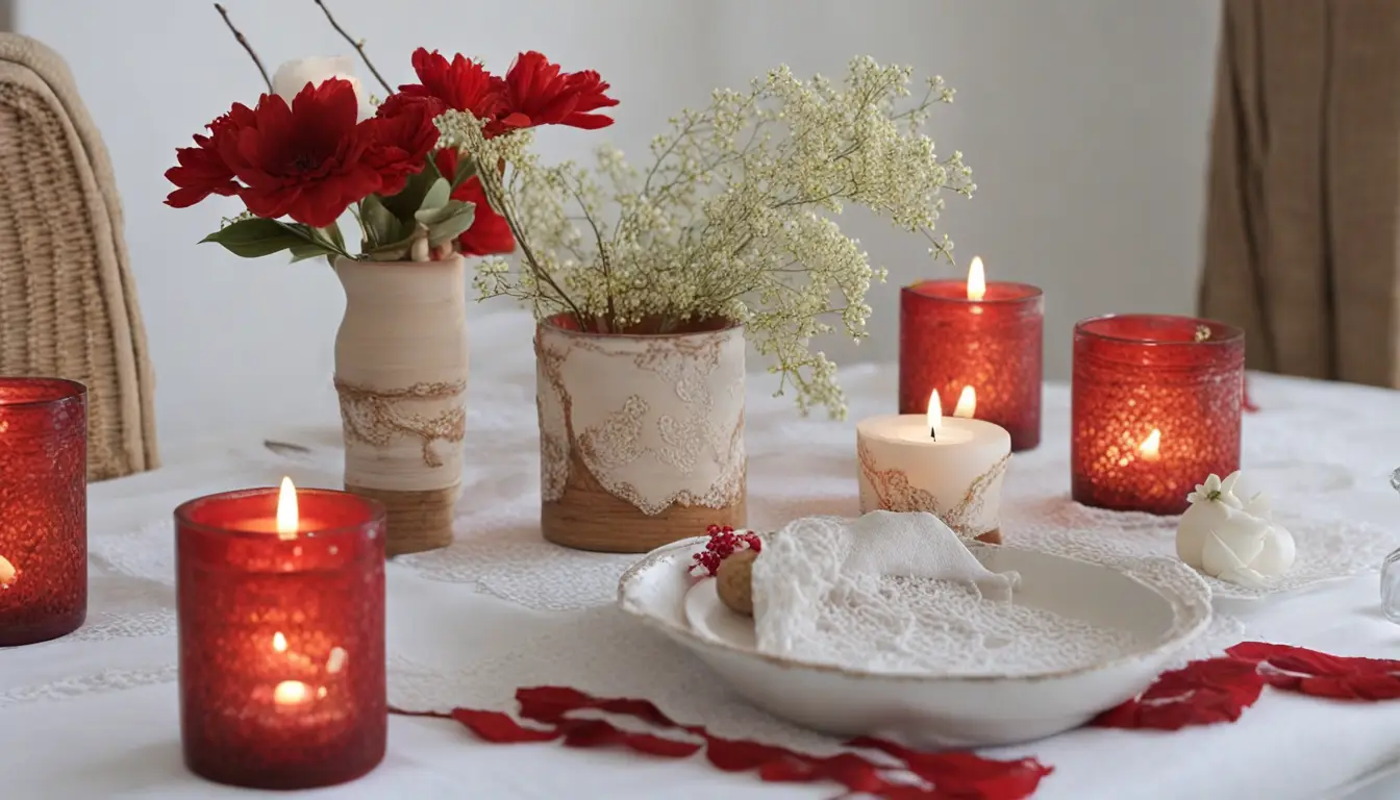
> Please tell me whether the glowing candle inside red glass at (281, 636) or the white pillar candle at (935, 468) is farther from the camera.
the white pillar candle
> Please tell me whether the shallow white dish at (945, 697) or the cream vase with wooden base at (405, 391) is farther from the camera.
the cream vase with wooden base
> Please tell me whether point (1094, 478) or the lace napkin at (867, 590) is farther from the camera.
point (1094, 478)
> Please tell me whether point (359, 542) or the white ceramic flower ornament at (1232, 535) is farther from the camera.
the white ceramic flower ornament at (1232, 535)
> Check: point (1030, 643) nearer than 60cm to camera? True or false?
false
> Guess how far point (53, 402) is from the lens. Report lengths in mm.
1077mm
